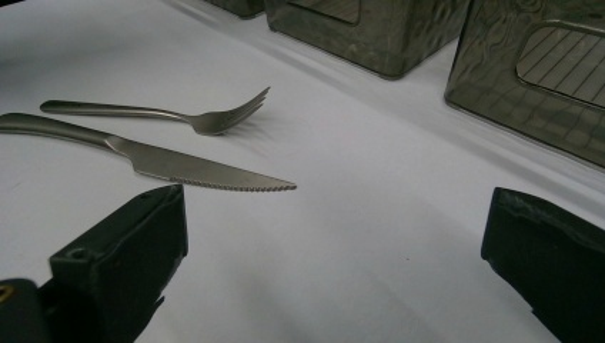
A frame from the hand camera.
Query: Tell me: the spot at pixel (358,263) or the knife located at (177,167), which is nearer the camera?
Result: the spot at pixel (358,263)
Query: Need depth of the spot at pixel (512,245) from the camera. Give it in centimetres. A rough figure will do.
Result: approximately 7 centimetres
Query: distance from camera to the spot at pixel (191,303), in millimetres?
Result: approximately 130 millimetres
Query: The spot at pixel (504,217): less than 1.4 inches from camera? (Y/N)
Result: N
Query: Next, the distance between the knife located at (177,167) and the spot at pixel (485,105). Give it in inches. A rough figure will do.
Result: approximately 7 inches
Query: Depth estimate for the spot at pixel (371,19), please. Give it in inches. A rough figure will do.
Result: approximately 8 inches
